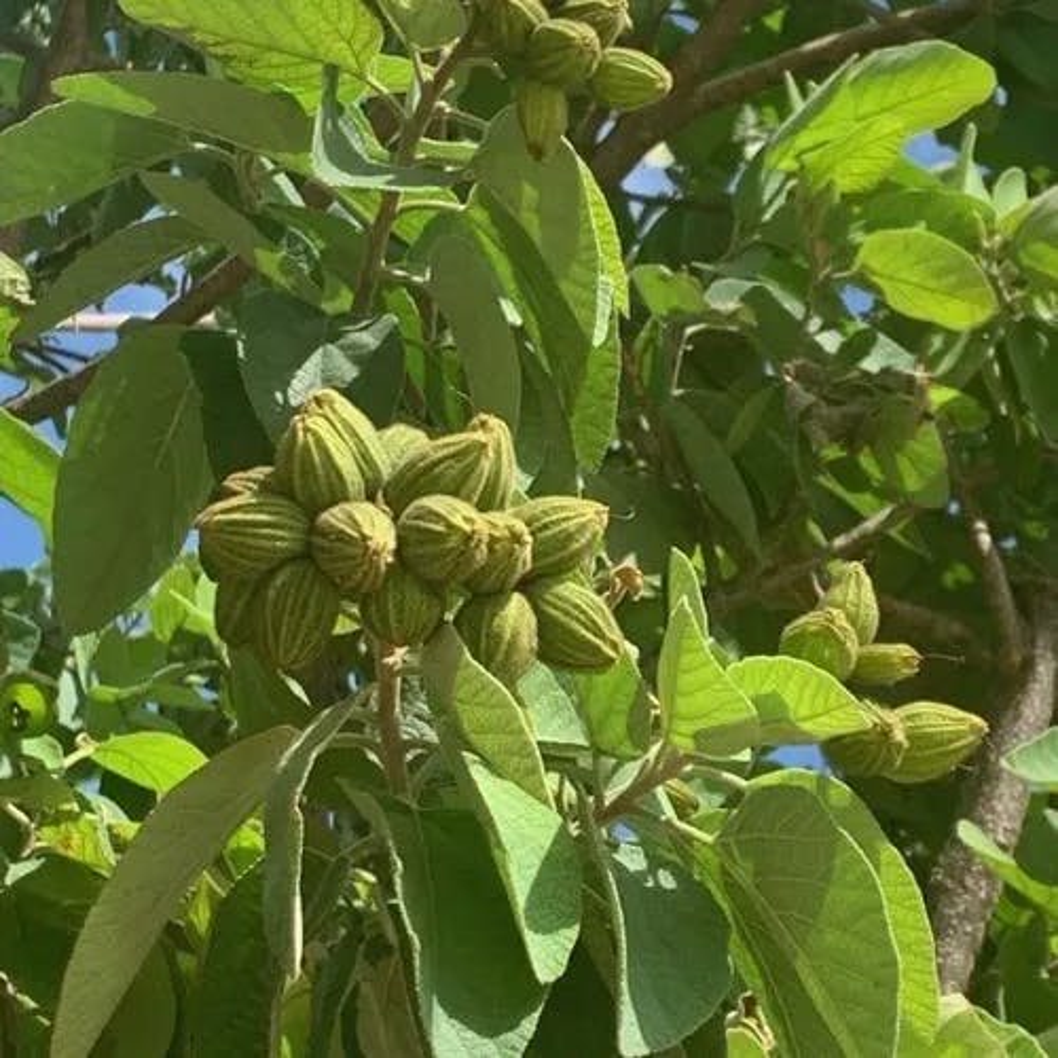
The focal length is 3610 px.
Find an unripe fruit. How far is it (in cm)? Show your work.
Position in the image: (252, 534)
Edges: (199, 542), (307, 523)
Size in the image = sqrt((307 - 199)**2 + (542 - 523)**2) = 110 px
True size ~ 3.0 cm
Depth = focal length * true size / size in the image = 3610 * 3.0 / 110 = 98.5 cm
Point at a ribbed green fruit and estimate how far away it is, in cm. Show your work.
Position in the image: (297, 614)
Edges: (284, 669), (307, 559)
Size in the image = sqrt((307 - 284)**2 + (669 - 559)**2) = 112 px
True size ~ 3.1 cm
Depth = focal length * true size / size in the image = 3610 * 3.1 / 112 = 99.9 cm
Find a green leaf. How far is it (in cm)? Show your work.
Position in the image: (115, 458)
Edges: (87, 631), (166, 326)
Size in the image = sqrt((166 - 87)**2 + (631 - 326)**2) = 315 px
True size ~ 10.1 cm
Depth = focal length * true size / size in the image = 3610 * 10.1 / 315 = 115.7 cm
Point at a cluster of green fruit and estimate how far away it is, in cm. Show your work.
Position in the image: (405, 546)
Edges: (202, 517), (587, 580)
Size in the image = sqrt((587 - 202)**2 + (580 - 517)**2) = 390 px
True size ~ 10.9 cm
Depth = focal length * true size / size in the image = 3610 * 10.9 / 390 = 100.9 cm
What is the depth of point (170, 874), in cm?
103.6
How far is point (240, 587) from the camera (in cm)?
101.9
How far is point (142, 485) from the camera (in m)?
1.160
